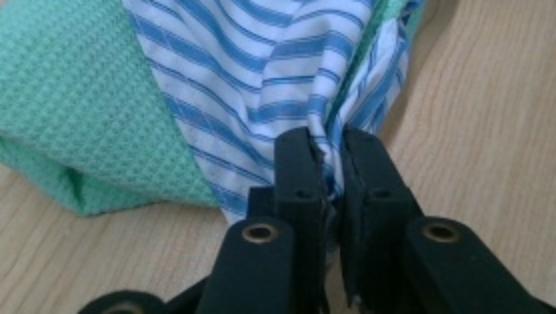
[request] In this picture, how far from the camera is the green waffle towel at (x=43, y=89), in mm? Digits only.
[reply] 108
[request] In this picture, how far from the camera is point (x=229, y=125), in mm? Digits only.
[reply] 104
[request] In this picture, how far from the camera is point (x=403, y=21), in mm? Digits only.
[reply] 114
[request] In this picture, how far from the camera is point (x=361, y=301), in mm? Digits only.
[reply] 79
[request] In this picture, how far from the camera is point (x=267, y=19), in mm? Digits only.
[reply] 127
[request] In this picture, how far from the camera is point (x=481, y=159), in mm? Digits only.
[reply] 116
